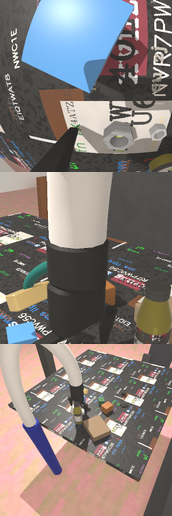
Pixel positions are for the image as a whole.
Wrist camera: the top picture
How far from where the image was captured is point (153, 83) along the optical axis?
72mm

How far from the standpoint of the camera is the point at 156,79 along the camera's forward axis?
70 millimetres

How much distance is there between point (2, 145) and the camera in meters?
0.203

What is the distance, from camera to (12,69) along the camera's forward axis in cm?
10.2

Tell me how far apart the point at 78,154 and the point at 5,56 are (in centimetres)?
15.0

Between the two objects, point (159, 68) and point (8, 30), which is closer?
point (159, 68)

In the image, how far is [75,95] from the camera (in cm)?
9.2

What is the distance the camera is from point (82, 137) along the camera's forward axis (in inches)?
4.27

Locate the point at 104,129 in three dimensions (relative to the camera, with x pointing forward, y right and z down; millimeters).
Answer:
(97, 17, 41)

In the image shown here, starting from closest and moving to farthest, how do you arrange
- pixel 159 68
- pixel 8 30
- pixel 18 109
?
pixel 159 68 < pixel 8 30 < pixel 18 109

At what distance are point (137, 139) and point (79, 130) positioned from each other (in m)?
0.062

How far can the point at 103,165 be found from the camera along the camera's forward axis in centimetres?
12.3

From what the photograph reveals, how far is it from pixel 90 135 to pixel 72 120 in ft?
0.083

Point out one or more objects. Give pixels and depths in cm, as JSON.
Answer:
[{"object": "cube", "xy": [74, 33], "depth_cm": 3.8}, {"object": "nut", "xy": [118, 130], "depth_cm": 7.9}]

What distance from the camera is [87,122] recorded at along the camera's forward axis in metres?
0.099

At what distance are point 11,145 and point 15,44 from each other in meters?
0.214

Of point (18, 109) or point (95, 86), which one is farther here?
point (18, 109)

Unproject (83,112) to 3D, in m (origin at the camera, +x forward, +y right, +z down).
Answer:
(0.096, -0.003, 0.024)
